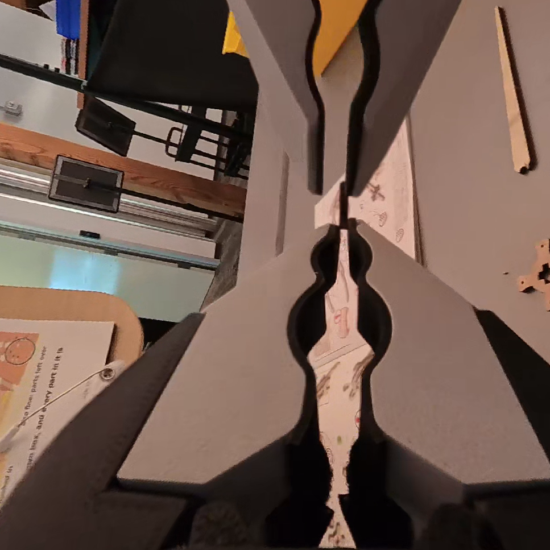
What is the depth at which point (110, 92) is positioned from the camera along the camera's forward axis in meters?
0.92

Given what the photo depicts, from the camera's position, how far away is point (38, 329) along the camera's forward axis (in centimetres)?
42.4

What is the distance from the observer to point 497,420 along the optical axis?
2.68 inches

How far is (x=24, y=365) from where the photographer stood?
412 millimetres

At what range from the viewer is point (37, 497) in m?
0.07

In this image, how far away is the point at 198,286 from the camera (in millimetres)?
4767

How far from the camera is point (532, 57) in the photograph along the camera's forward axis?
0.20 meters

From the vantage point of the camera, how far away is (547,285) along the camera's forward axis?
0.16m

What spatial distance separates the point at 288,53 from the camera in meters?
0.12
